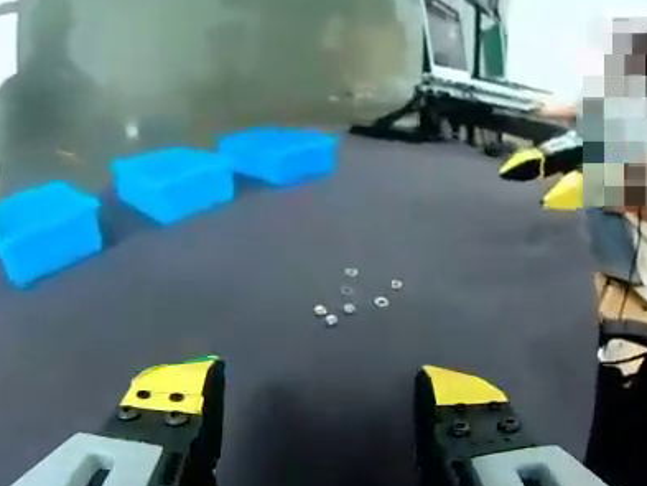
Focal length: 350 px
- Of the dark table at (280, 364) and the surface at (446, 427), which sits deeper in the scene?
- The dark table at (280, 364) is further away.
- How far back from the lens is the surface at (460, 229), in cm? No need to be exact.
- 35 centimetres.
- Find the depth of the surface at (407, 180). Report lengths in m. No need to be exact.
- It's about 0.50 metres away.
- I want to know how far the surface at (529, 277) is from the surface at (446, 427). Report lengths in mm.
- approx 248 millimetres
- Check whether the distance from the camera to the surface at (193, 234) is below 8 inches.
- No
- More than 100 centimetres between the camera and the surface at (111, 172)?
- No
